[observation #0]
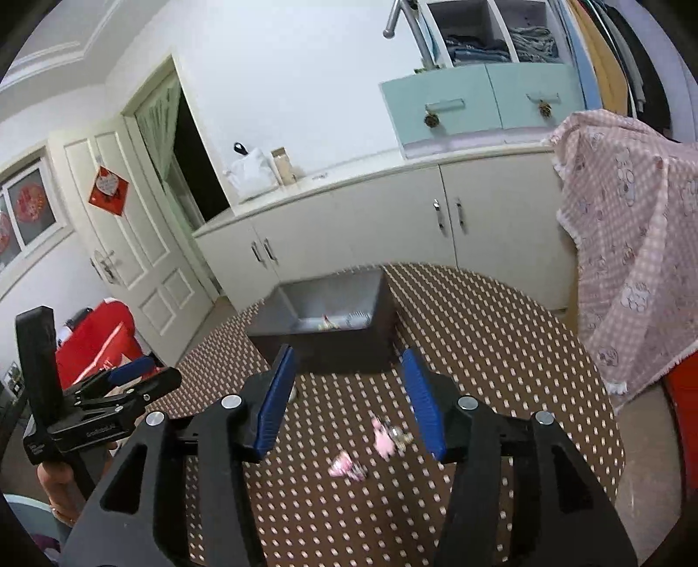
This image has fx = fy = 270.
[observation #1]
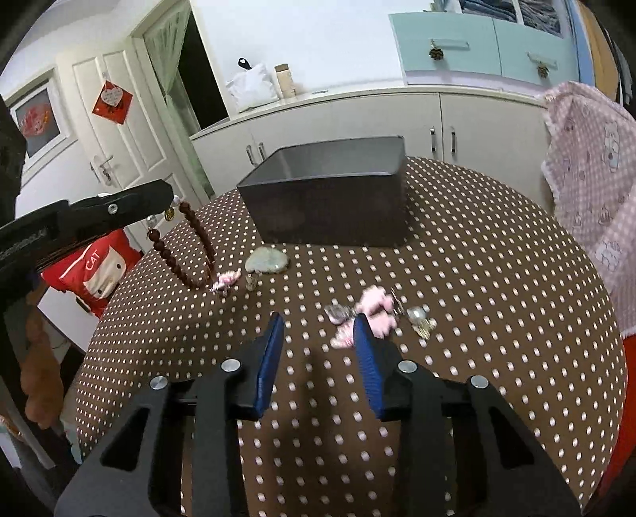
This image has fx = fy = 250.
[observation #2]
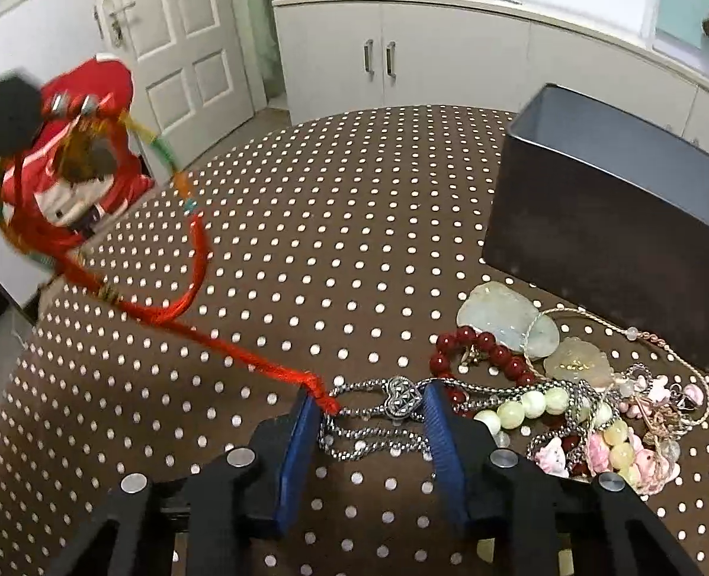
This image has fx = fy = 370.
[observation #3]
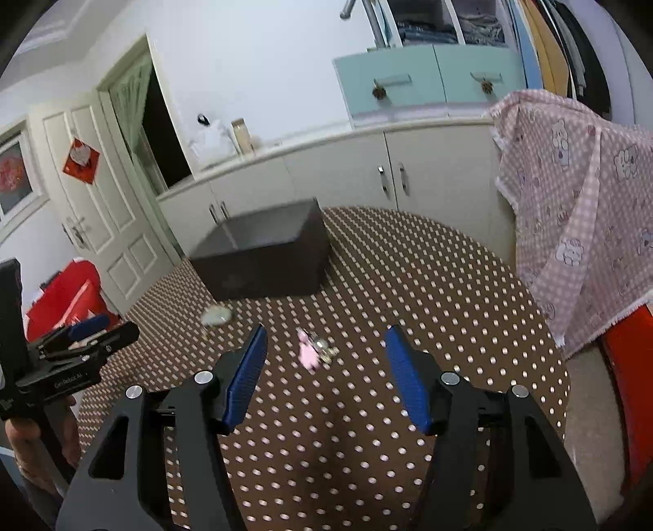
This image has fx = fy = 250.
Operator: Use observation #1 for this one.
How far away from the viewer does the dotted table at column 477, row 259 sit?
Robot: Roughly 165 mm.
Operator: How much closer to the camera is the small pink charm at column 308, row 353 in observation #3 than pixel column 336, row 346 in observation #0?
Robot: 54 mm.
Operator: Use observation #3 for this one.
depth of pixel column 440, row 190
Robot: Roughly 814 mm.
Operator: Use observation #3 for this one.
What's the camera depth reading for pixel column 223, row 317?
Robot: Roughly 254 mm.
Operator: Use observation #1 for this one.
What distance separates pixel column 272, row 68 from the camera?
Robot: Roughly 1057 mm.
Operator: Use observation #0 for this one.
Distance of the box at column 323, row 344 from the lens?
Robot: Roughly 247 mm.
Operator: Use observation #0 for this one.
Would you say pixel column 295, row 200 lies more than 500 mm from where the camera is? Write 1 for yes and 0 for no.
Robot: 1
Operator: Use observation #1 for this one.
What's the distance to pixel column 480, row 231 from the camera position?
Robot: Roughly 185 mm.
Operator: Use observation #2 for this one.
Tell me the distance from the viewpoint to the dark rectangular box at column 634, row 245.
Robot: Roughly 114 mm.
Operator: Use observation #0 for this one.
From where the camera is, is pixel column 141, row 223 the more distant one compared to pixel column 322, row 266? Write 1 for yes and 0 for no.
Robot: 1
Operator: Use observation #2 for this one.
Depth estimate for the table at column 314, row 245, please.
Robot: Roughly 181 mm.
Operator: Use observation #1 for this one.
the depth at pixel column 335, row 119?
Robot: Roughly 772 mm.
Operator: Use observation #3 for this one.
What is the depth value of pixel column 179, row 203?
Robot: Roughly 1074 mm.
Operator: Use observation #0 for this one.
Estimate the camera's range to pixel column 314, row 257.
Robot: Roughly 1063 mm.
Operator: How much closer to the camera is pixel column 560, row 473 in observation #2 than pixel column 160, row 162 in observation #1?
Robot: 1554 mm.
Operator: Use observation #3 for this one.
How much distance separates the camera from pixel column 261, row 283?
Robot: Roughly 259 mm.
